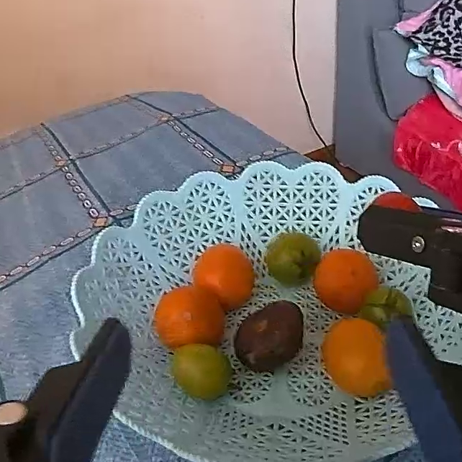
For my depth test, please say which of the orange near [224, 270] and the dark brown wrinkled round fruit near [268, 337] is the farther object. the orange
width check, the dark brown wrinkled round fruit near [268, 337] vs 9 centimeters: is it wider no
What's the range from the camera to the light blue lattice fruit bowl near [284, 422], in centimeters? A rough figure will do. 20 centimeters
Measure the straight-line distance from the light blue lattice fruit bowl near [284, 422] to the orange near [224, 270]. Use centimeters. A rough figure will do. 9 centimeters
